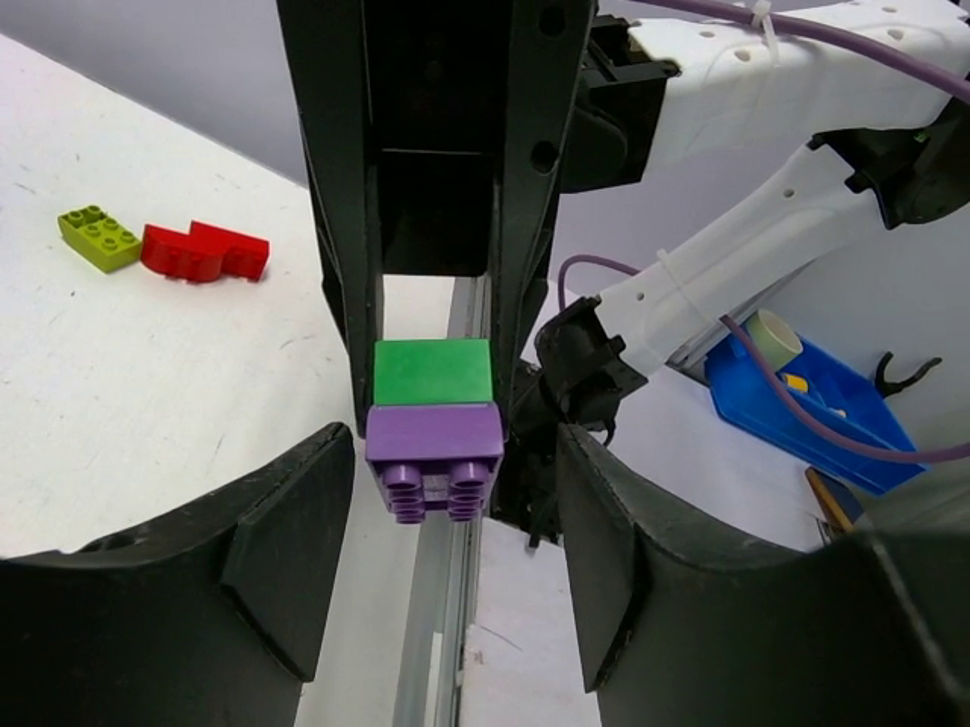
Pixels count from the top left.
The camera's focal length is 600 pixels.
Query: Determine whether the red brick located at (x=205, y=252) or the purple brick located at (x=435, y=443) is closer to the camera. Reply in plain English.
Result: Of the two, the red brick located at (x=205, y=252) and the purple brick located at (x=435, y=443), the one nearest the camera is the purple brick.
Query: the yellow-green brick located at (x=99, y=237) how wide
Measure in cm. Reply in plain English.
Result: The physical width of the yellow-green brick located at (x=99, y=237) comes out to 3.9 cm.
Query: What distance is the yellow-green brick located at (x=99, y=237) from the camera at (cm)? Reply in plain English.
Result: Looking through the camera, the yellow-green brick located at (x=99, y=237) is about 44.1 cm away.
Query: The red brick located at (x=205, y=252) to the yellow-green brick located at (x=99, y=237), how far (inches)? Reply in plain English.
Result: The red brick located at (x=205, y=252) and the yellow-green brick located at (x=99, y=237) sit about 2.9 in from each other.
